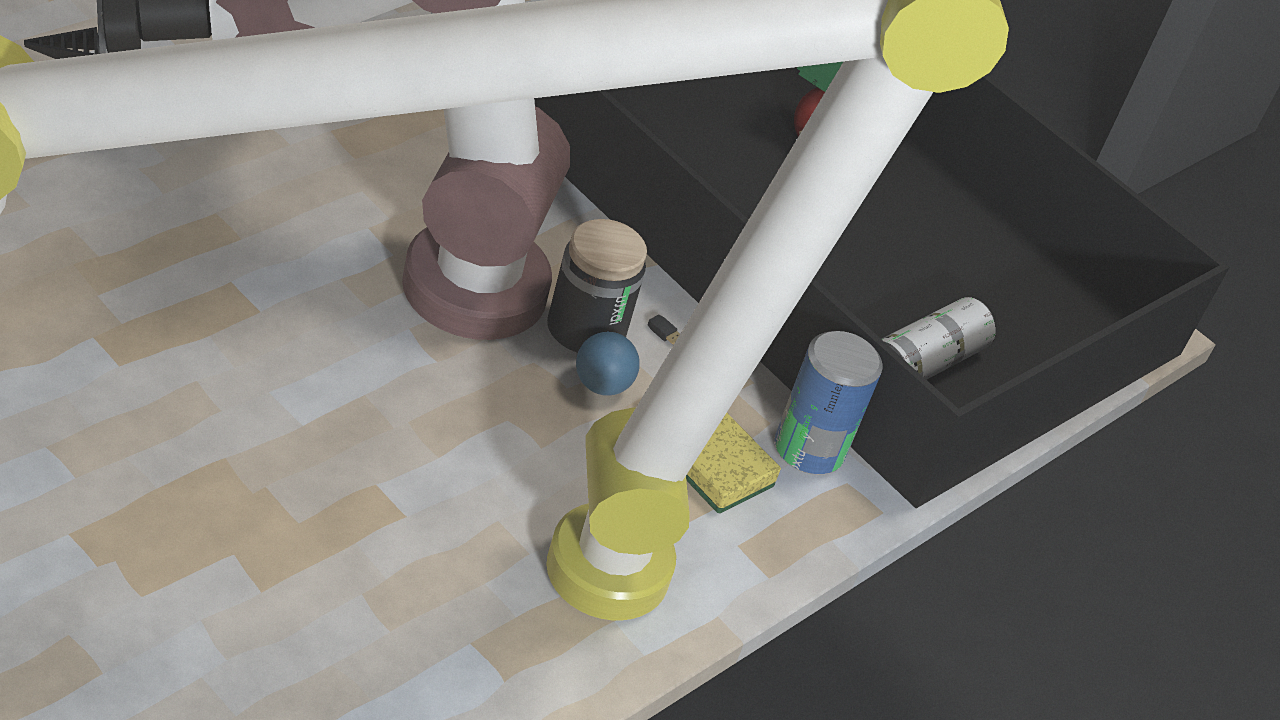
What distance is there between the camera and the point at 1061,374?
183.1 centimetres

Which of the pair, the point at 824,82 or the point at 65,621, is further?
the point at 824,82

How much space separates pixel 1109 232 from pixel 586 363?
1.937 ft

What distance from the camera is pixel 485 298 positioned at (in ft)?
6.000

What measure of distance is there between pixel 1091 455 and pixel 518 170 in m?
1.370

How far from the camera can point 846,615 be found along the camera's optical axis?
255.1 cm

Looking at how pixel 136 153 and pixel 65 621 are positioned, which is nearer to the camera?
pixel 65 621

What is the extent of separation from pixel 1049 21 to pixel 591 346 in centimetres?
208.8

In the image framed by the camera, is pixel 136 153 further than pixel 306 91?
Yes

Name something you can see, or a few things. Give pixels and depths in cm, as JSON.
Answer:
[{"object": "can", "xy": [945, 336], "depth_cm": 189.8}, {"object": "jar", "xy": [597, 282], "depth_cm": 179.0}]

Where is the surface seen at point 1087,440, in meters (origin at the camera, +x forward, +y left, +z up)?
(2.876, -0.632, -0.114)

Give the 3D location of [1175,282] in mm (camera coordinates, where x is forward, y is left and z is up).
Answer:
(2002, -526, 76)

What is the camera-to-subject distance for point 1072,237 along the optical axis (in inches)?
81.95

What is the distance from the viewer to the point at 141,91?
1.280 metres

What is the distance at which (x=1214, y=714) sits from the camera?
2564mm

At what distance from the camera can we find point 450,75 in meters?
1.277

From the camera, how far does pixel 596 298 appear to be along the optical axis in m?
1.799

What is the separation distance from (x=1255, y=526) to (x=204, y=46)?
1.952m
